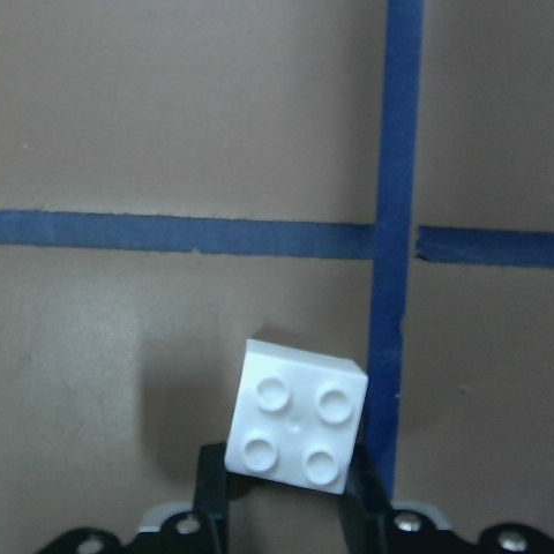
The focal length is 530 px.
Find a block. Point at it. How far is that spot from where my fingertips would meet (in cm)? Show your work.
Where the fingertips would meet: pixel (289, 470), depth ≈ 16.0 cm
Block: pixel (299, 398), depth ≈ 14.5 cm
Forward = object depth − fingertip depth = 14.5 − 16.0 = -1.5 cm
Right of the fingertips ≈ 0.2 cm
Down from the fingertips ≈ -2.5 cm
Total distance = √(forward² + right² + down²) = √((-1.5)² + 0.2² + (-2.5)²) = 2.9 cm
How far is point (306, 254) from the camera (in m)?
0.163
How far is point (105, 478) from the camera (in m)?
0.172
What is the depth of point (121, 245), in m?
0.165
